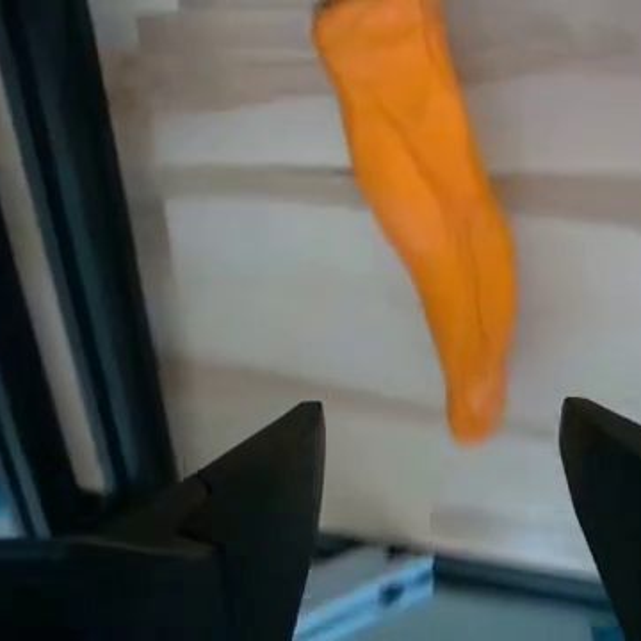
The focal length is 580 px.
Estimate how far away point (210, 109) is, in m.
0.179
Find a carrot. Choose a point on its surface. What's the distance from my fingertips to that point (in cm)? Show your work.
Where the fingertips would meet: pixel (441, 427), depth ~ 11.0 cm
Carrot: pixel (380, 36), depth ~ 13.4 cm
Ahead = object depth - fingertip depth = 13.4 - 11.0 = 2.4 cm
Right of the fingertips ~ -1.2 cm
Down from the fingertips ~ -8.7 cm
Straight-line distance = sqrt(ahead**2 + right**2 + down**2) = sqrt(2.4**2 + (-1.2)**2 + (-8.7)**2) = 9.1 cm
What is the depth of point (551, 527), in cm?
20.7
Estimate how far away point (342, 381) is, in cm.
20.6
